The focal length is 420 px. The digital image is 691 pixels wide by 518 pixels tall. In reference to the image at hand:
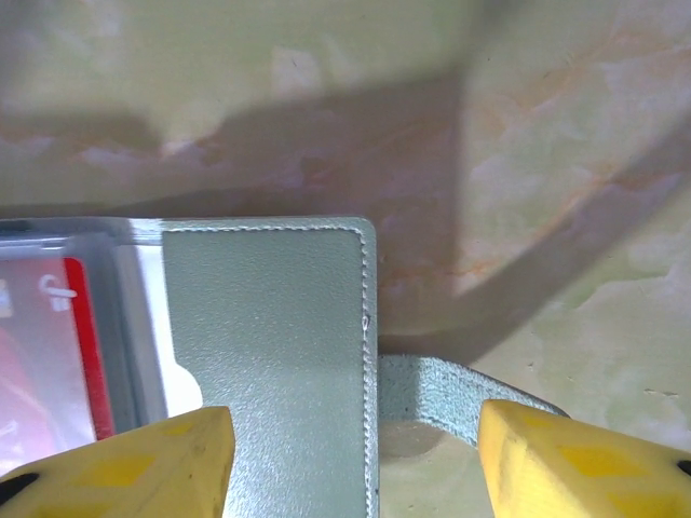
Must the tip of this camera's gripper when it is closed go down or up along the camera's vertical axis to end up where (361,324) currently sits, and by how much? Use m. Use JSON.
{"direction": "up", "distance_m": 0.019}

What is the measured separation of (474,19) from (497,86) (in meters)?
0.018

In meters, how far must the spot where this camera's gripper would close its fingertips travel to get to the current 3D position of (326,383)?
0.025

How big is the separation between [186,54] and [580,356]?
0.144 m

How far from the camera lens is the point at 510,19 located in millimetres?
108

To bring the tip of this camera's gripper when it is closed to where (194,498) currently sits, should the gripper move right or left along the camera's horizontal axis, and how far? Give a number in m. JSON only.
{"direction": "left", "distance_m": 0.029}

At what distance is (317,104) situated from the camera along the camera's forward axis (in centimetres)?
11.5

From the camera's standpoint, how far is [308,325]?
0.114 metres

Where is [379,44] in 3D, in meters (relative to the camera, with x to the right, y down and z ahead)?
(0.008, -0.057, 0.111)

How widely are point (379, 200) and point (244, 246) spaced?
3.9 centimetres

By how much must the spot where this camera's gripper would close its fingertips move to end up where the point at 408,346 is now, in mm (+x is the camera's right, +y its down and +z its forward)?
(17, -10, 35)

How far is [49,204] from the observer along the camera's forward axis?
0.123 metres

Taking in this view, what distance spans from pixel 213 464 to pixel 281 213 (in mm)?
67

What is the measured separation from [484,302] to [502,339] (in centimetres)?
1.3

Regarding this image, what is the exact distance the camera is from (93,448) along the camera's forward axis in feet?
0.236

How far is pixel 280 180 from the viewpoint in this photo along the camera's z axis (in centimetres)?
11.9

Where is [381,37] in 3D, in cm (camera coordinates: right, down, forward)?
(0.9, -5.9, 11.0)

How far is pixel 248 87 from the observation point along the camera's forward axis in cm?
11.4

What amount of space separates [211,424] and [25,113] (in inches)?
4.12

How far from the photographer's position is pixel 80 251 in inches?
4.43

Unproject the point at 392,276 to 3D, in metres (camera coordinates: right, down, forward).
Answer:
(0.013, 0.005, 0.124)

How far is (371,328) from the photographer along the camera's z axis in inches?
4.47
